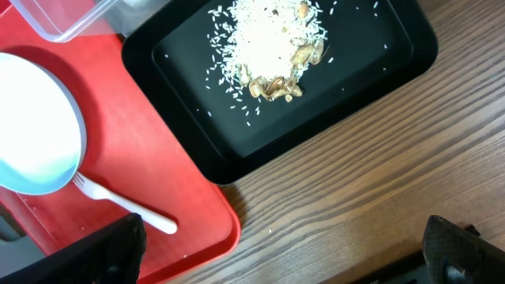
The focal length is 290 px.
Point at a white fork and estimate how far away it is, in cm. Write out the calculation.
Pixel: (94, 191)
Endpoints: (72, 179), (175, 232)
Span in the image = √((175 − 72)² + (232 − 179)²) = 116 px
True span ≈ 15.5 cm
Depth = focal length × true span / span in the image = 290 × 15.5 / 116 = 38.8 cm
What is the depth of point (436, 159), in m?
0.322
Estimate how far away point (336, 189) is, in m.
0.347
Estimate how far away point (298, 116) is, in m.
0.328
